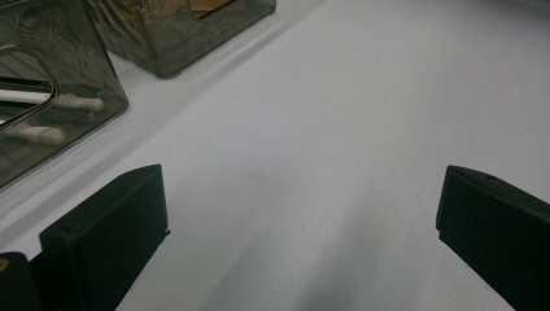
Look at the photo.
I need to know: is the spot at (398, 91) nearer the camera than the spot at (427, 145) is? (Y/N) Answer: N
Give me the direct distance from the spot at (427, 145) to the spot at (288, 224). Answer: 10.9 cm
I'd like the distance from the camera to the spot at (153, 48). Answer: 19.1 cm
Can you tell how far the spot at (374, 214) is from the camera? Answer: 15.0 cm
